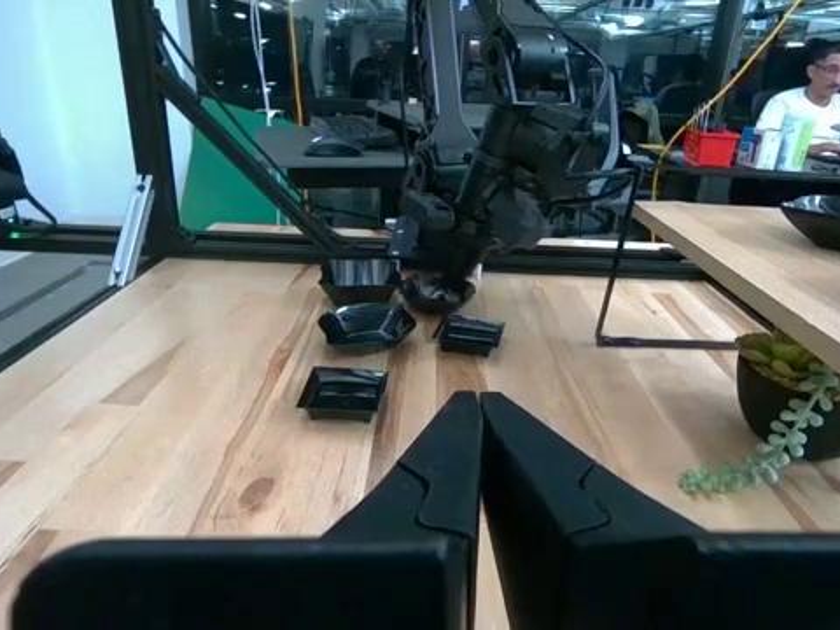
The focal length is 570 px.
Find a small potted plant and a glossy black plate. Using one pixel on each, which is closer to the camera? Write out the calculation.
Small potted plant: at (814, 419), depth ~ 35.3 cm
Glossy black plate: at (363, 329), depth ~ 51.0 cm
Compare the depths: 35.3 < 51.0
Closer to the camera: small potted plant
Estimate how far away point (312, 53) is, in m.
3.384
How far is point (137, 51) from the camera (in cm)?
64.5
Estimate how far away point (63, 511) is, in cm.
31.9
